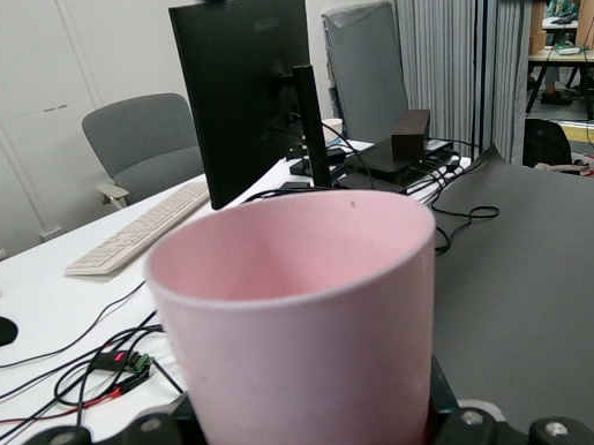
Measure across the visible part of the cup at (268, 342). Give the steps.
Real size ≈ 5.8 cm
Edge pixels: (168, 342), (431, 342)
Apparent size = 431 − 168 = 263 px
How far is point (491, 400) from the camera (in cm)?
54.3
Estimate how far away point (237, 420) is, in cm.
9.2
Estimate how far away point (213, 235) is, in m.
0.126
